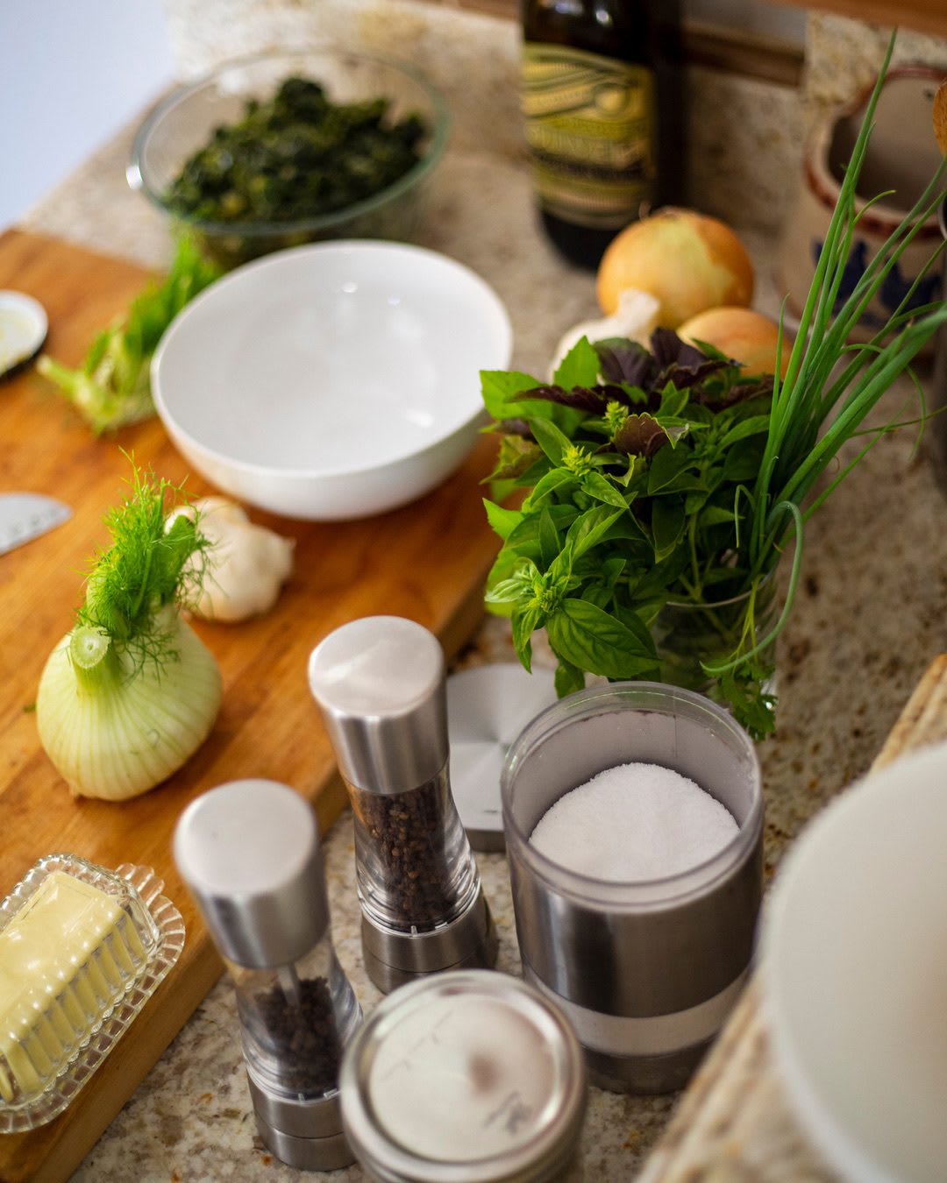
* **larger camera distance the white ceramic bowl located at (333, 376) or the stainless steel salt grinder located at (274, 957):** The white ceramic bowl.
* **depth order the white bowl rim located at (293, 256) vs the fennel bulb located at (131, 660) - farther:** The white bowl rim.
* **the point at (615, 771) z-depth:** 88.6 cm.
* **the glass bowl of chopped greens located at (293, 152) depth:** 126.9 cm.
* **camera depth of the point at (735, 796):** 86.4 cm.
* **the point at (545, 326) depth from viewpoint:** 127.7 cm.
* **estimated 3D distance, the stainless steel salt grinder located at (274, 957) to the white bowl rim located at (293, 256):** 56.4 cm.
